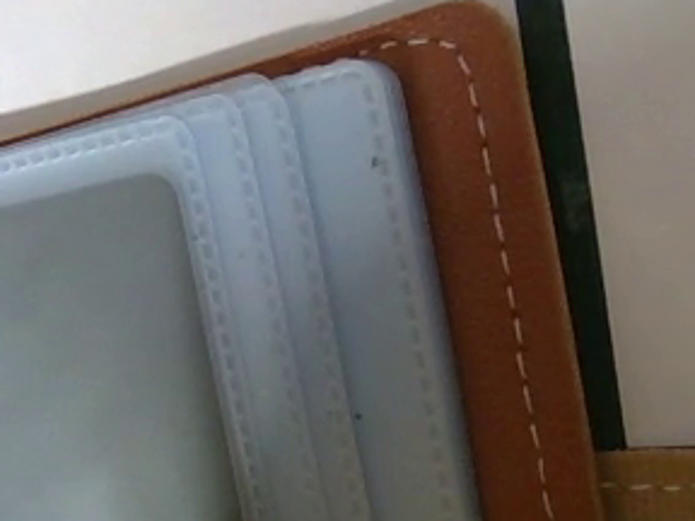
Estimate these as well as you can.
Depth estimate for the card holder at pixel (527,404), please. (Unit: cm) Leave out the unit.
=> 8.1
Estimate how far the surface at (119,336) lies from the card holder at pixel (527,404) in the physical scene. (Unit: cm) Leave out the unit.
=> 3.7
Can you tell how far the surface at (491,331) is from the camera, in cm? Leave out the unit.
=> 8.1
At what distance from the camera does the surface at (597,165) appear, in cm? Leave out the unit.
=> 8.4
